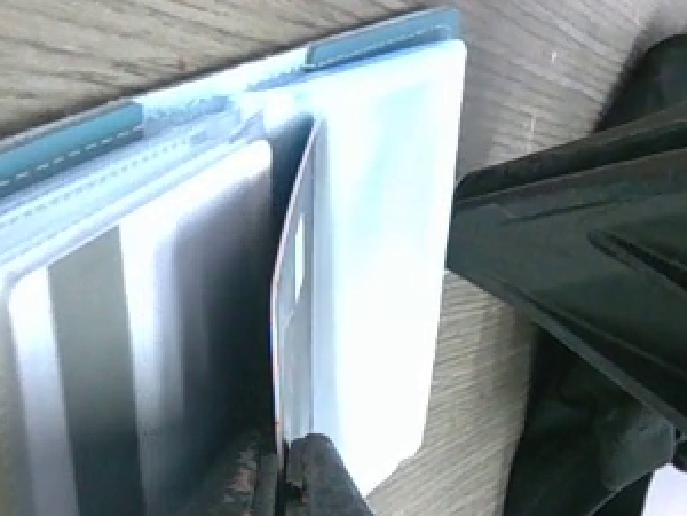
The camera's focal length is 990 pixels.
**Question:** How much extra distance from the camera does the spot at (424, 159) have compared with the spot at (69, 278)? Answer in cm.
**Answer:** 8.9

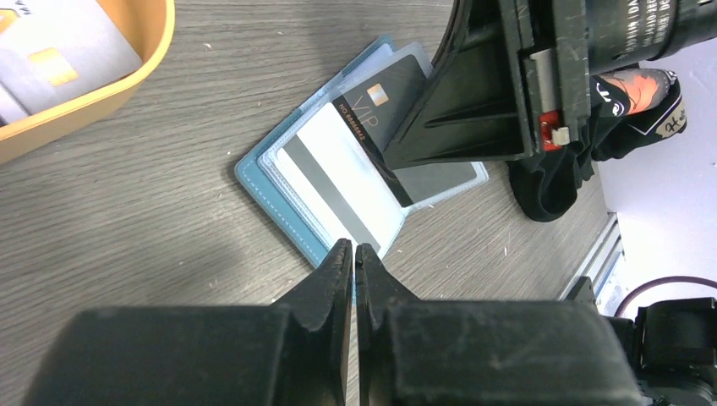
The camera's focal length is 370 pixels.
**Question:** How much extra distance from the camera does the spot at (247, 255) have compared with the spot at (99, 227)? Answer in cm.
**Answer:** 4.0

